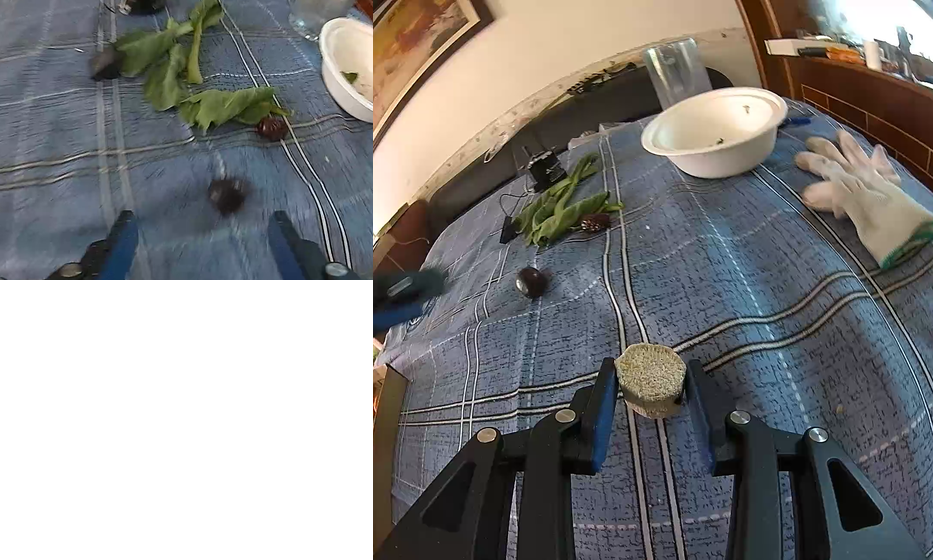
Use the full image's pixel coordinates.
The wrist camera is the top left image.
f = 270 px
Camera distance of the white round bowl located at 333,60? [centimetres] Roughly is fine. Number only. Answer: 27
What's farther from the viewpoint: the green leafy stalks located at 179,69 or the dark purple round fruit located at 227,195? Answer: green leafy stalks
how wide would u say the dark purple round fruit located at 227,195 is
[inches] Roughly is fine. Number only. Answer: 1
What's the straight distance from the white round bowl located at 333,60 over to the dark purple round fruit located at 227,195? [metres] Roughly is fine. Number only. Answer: 0.20
